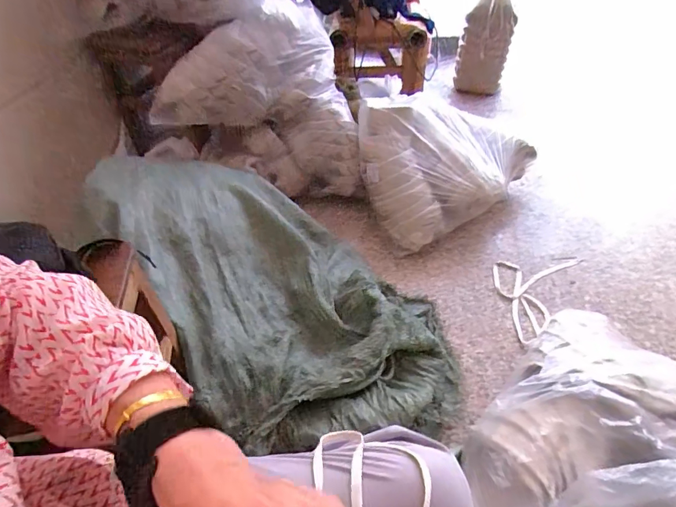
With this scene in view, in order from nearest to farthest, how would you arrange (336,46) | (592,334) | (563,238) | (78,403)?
(78,403) < (592,334) < (563,238) < (336,46)

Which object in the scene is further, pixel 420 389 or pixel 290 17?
pixel 290 17

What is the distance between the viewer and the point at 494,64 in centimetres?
159.7

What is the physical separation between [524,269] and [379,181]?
16.85 inches

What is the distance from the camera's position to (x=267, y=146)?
1.14 m

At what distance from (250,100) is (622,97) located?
1.43 m

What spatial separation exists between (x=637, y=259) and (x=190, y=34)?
48.37 inches

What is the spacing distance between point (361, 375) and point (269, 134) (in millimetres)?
679

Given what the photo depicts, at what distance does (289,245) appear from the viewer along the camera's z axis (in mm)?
965

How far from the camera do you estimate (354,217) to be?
1237 mm

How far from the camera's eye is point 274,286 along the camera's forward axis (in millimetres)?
920

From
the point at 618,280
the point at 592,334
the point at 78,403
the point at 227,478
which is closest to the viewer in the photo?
the point at 227,478

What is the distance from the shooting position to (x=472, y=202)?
3.503ft

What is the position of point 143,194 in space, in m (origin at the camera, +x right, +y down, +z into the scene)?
(-0.394, -0.118, 0.849)

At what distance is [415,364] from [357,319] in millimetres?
146

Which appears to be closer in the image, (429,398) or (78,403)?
(78,403)

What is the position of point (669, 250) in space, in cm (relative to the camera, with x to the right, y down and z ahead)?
(83.4, -0.7, 105.7)

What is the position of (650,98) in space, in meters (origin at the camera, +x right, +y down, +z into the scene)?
(1.183, -0.588, 1.592)

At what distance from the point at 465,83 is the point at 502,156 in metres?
0.68

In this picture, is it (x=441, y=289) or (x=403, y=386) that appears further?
(x=441, y=289)

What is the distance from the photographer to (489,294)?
1013mm

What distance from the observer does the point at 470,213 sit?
1087 mm

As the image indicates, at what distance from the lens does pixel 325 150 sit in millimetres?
1170
